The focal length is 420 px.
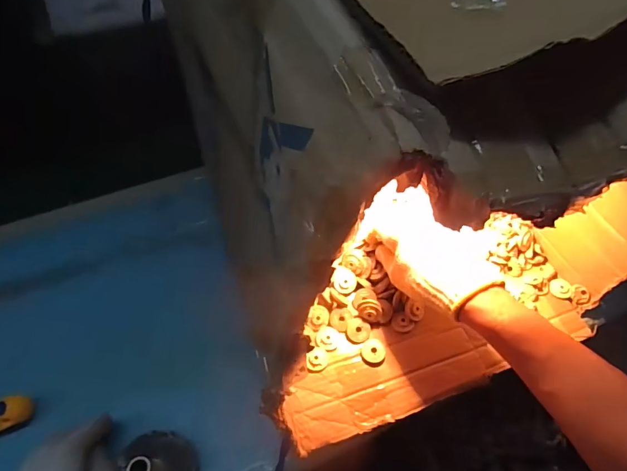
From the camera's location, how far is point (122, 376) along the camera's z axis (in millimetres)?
594

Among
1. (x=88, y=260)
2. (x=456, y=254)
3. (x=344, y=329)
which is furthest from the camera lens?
(x=88, y=260)

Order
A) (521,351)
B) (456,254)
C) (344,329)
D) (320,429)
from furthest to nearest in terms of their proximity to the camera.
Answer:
1. (456,254)
2. (344,329)
3. (320,429)
4. (521,351)

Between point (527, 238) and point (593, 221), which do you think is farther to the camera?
point (527, 238)

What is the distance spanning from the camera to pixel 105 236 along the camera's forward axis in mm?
631

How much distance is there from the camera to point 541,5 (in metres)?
0.211

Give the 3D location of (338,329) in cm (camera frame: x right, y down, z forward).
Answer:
(3.0, 11.0, 47.7)

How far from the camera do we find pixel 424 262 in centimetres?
52.9

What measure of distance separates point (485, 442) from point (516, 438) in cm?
6.9

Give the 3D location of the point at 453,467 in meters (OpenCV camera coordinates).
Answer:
(0.213, 0.353, 0.592)

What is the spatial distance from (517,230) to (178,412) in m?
0.543

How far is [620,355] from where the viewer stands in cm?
116.8

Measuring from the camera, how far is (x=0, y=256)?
59.6 cm

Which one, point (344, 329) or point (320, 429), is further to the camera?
point (344, 329)

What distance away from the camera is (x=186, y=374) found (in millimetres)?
649

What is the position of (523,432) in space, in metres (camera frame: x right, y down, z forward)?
(0.342, 0.321, 0.632)

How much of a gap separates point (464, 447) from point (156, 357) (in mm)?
486

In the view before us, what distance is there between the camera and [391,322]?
19.07 inches

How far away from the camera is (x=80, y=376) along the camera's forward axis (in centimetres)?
55.7

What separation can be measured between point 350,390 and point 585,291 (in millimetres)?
309

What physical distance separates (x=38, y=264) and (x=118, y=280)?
0.098 metres

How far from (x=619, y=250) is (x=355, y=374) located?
0.314 metres
